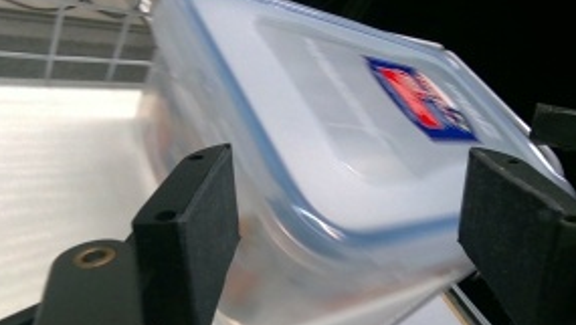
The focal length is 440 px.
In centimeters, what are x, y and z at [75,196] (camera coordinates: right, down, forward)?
(-17.9, 3.0, 38.4)

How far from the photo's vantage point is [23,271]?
0.320 metres

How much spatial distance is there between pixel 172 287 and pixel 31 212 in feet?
1.075

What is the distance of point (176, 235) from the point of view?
0.264ft

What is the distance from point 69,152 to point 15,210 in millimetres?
76

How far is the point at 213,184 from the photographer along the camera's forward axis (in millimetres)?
99

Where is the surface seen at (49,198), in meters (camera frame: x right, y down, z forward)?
(-0.194, 0.030, 0.372)

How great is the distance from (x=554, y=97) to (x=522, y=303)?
1160 mm

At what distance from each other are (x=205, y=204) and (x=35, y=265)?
0.964 feet

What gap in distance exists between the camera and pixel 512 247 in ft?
0.294

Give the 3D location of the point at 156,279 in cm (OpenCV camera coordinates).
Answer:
(-2.4, 2.2, 8.2)

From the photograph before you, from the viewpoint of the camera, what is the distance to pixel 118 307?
65 mm

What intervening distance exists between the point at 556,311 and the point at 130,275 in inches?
3.06

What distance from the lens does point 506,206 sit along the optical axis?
93mm

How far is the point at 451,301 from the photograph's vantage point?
552 millimetres

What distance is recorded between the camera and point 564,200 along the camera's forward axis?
81 millimetres

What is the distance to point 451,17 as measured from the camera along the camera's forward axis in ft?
4.004

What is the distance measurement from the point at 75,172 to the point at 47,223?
58 mm
